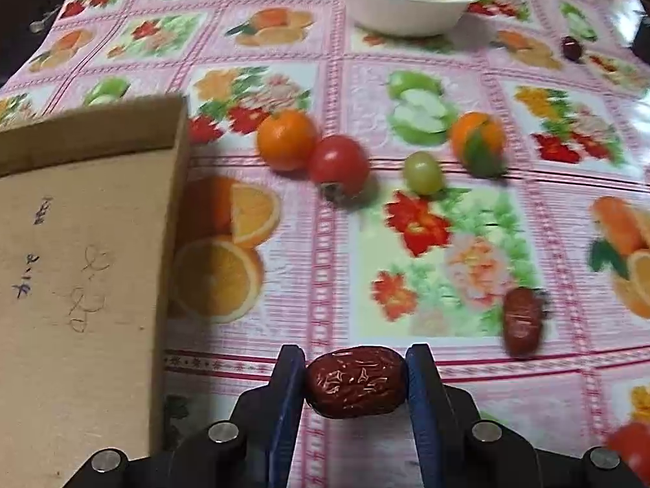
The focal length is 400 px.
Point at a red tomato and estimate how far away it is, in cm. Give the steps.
Pixel: (339, 166)
Endpoints: (317, 143), (362, 189)
Span in pixels = sqrt((362 - 317)^2 + (189 - 143)^2) = 64 px
Real span ≈ 3.2 cm
Depth = focal length * real span / span in pixels = 400 * 3.2 / 64 = 20.0 cm
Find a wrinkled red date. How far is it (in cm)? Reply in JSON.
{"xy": [360, 379], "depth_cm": 11.3}
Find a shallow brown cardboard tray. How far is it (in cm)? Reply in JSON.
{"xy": [73, 385], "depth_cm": 13.4}
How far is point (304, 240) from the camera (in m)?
0.191
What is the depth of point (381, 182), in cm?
21.7
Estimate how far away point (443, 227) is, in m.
0.201
